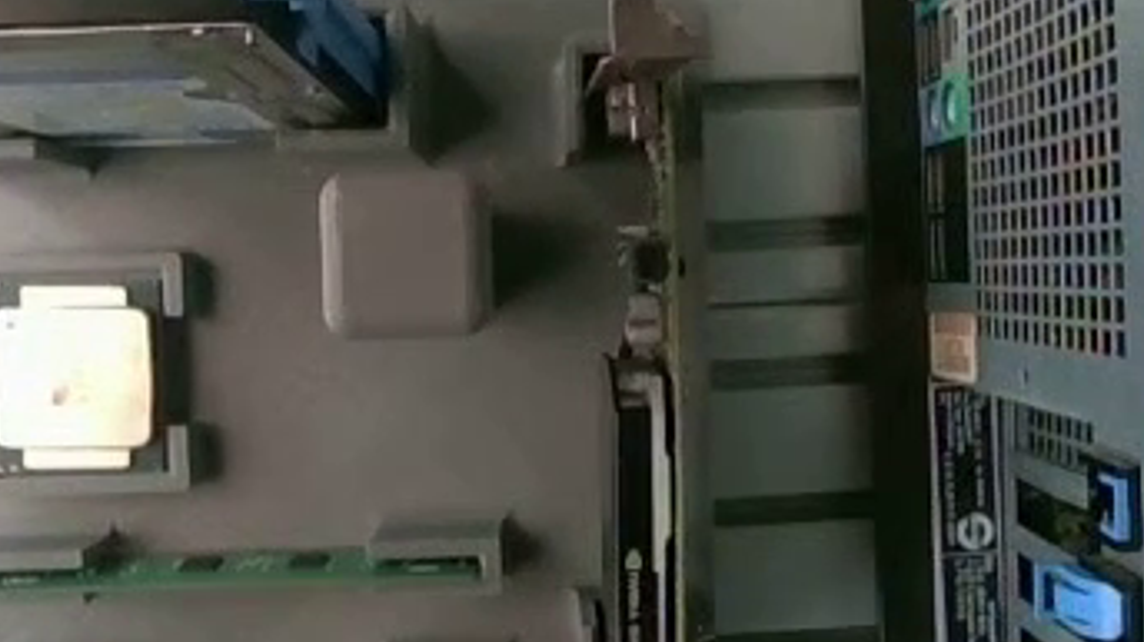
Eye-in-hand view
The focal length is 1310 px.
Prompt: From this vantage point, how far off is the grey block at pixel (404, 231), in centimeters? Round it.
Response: 23cm

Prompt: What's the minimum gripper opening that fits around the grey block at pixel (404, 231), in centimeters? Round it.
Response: 3cm

